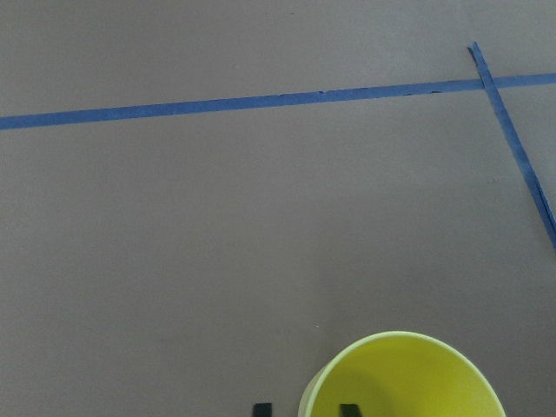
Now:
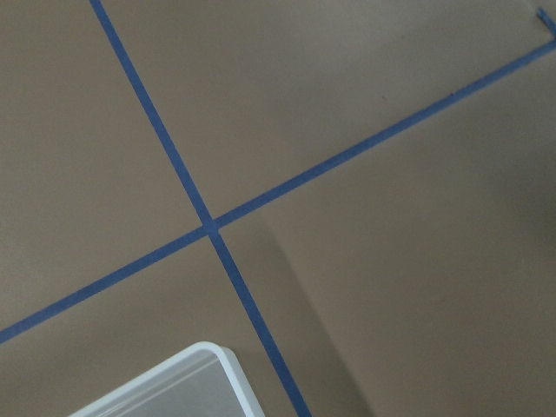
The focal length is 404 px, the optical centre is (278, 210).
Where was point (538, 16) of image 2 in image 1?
[470, 51]
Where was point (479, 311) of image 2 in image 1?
[221, 379]
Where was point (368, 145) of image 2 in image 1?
[187, 110]
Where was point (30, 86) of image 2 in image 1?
out of view
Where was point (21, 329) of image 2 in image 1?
out of view
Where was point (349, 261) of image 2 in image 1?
[76, 240]
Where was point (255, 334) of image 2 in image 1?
out of view
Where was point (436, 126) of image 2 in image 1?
[285, 119]
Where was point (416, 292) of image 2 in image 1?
[144, 317]
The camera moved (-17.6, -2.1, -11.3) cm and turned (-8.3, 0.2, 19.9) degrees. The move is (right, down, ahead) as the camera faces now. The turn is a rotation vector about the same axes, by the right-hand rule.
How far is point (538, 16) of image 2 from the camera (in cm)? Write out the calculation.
Match in image 1: (470, 51)
Lens distortion: small
Corrected for the turn = (470, 51) rotated by (8.3, -0.2, -19.9) degrees = (403, -82)
Disparity in x = 403 - 538 = -135 px
Pixels from centre = 403 - 278 = 125 px
Depth = (focal length · move right - pixels from centre · move ahead) / disparity = (404 · (-17.6) - 125 · (-11.3)) / (-135) = (-7110.4 - (-1412.5)) / (-135) = -5697.9 / (-135) = 42.2 cm
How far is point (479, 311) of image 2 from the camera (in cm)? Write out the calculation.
Match in image 1: (221, 379)
Lens distortion: small
Corrected for the turn = (221, 379) rotated by (8.3, -0.2, -19.9) degrees = (271, 324)
Disparity in x = 271 - 479 = -208 px
Pixels from centre = 271 - 278 = -7 px
Depth = (focal length · move right - pixels from centre · move ahead) / disparity = (404 · (-17.6) - (-7) · (-11.3)) / (-208) = (-7110.4 - 79.1) / (-208) = -7189.5 / (-208) = 34.6 cm
